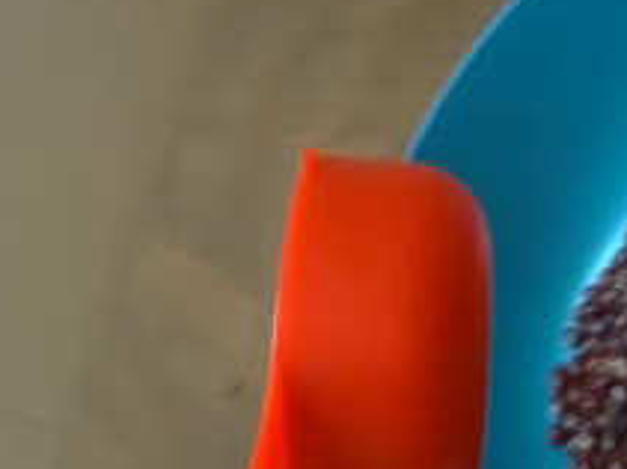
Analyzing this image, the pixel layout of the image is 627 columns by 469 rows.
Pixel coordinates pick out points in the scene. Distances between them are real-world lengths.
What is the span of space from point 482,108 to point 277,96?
1.584ft

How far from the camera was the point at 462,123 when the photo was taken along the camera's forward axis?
27.7 centimetres

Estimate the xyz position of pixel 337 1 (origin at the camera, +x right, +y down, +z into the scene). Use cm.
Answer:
(1.6, -16.6, 70.7)

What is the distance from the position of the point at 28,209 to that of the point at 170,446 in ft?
1.101

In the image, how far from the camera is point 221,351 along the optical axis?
2.158 ft

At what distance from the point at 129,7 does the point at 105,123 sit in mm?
110

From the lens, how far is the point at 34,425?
3.155 ft

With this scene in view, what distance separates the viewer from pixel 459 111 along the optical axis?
27.6cm

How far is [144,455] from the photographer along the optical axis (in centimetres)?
72.3

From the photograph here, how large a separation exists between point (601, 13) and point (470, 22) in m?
0.266

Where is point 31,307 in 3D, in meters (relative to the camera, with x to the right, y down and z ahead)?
(-0.277, 0.072, 0.935)

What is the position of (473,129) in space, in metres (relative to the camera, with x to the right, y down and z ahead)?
(0.045, -0.029, 0.277)

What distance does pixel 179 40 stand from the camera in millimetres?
942

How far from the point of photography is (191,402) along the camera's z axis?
0.678 m

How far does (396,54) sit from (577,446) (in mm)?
357

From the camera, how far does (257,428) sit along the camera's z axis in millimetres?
563

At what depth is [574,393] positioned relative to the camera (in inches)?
10.70
